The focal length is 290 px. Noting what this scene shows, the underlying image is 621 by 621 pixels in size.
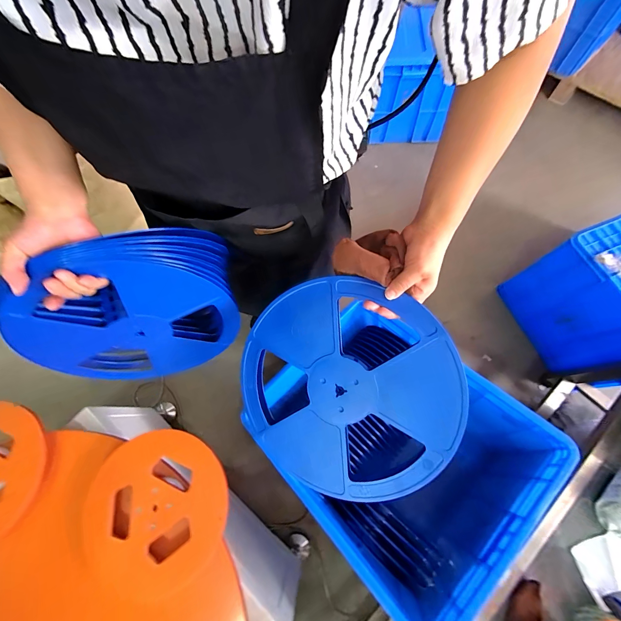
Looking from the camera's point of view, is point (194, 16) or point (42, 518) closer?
point (194, 16)

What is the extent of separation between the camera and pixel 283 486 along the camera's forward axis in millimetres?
1076

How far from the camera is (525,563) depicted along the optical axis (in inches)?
22.05

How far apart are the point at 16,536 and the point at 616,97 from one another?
2.70 meters

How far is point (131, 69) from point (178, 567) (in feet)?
2.33

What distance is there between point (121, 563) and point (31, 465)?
0.28 metres

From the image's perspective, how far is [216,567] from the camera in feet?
1.74

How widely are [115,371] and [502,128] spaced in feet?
2.33

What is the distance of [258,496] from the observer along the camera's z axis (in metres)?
1.05

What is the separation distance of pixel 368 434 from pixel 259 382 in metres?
0.41

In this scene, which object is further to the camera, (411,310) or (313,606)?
(313,606)

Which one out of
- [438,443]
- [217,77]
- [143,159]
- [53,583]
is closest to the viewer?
[217,77]

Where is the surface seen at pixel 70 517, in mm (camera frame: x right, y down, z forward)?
(-472, 406, 563)

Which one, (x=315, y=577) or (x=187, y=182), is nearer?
(x=187, y=182)

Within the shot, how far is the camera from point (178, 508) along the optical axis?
54.5cm

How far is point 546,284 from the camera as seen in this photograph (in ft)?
3.18

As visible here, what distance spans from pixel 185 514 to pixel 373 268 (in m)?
0.57

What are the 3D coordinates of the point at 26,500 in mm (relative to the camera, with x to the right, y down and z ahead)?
(-555, 371, 561)

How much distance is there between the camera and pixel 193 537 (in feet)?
1.74

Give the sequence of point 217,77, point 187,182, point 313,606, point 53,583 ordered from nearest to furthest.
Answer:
point 217,77
point 187,182
point 53,583
point 313,606

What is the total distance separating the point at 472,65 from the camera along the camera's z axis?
0.831 ft

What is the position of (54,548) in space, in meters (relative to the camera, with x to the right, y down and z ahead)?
(-0.477, 0.444, 0.535)

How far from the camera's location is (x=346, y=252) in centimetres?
40.7
